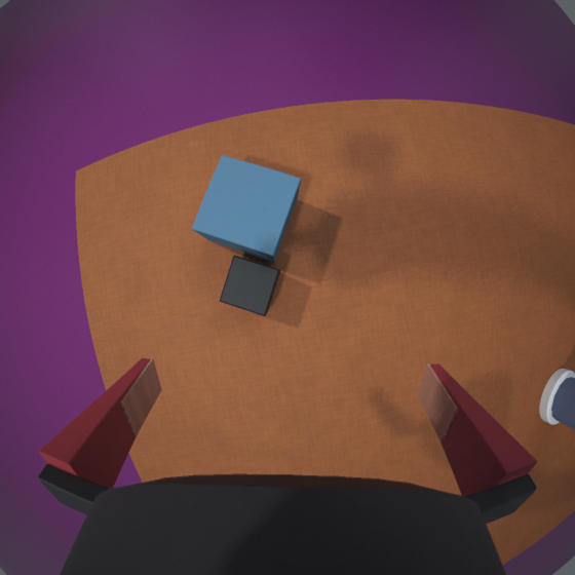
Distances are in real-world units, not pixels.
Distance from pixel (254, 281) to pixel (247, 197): 7.0cm
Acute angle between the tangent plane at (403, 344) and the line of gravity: 90°
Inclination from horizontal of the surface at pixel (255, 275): 0°
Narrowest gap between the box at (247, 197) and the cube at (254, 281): 0.7cm
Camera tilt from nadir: 1°
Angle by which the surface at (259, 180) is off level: 0°
